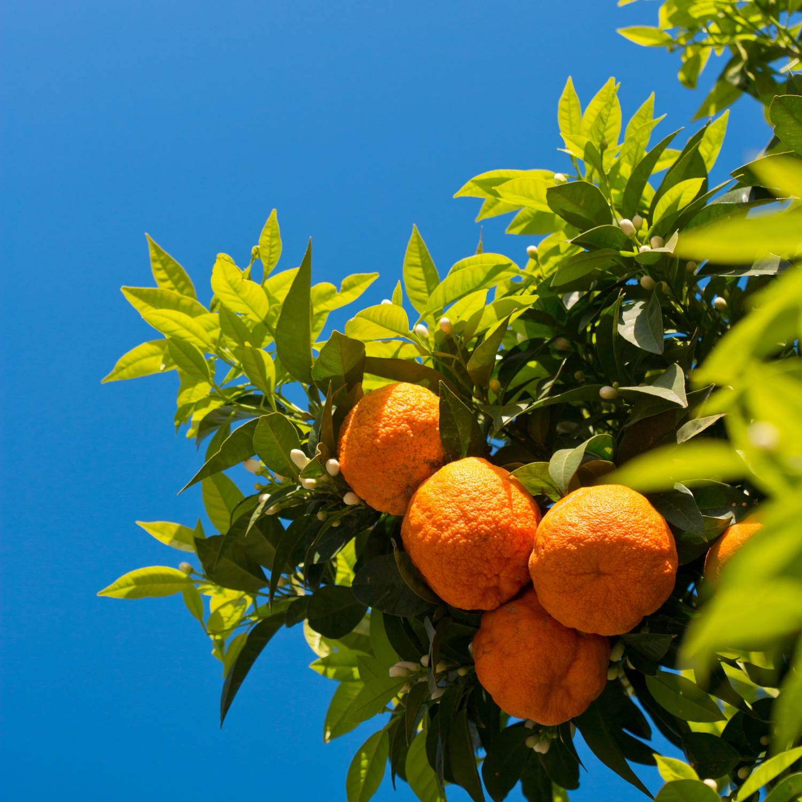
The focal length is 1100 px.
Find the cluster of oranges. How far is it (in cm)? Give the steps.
Position in the image: (514, 553)
Edge pixels: (347, 418), (620, 633)
Size in the image = sqrt((620 - 347)^2 + (633 - 418)^2) = 347 px
Real size: about 17.1 cm
Distance from the camera = focal length * real size / size in the image = 1100 * 17.1 / 347 = 54.2 cm
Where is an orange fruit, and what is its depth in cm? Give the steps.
Position in the image: (603, 560)
Edge pixels: (577, 629), (627, 487)
Size in the image = sqrt((627 - 577)^2 + (629 - 487)^2) = 151 px
Real size: about 7.0 cm
Distance from the camera = focal length * real size / size in the image = 1100 * 7.0 / 151 = 51.0 cm
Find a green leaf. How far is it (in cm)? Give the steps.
Position in the image: (297, 325)
Edge pixels: (293, 378), (309, 240)
Size in the image = sqrt((309 - 293)^2 + (378 - 240)^2) = 139 px
Real size: about 7.8 cm
Distance from the camera = focal length * real size / size in the image = 1100 * 7.8 / 139 = 61.7 cm
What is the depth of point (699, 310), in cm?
66.4
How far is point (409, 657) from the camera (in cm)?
63.1
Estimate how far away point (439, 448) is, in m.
0.59
